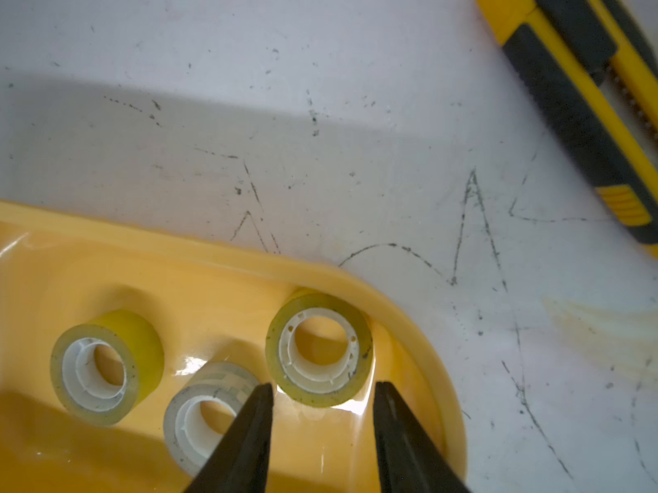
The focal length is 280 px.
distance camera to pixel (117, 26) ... 135 mm
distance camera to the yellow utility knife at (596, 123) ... 107 mm
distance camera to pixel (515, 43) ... 110 mm
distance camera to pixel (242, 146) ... 135 mm
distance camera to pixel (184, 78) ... 135 mm
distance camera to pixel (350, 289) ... 70 mm
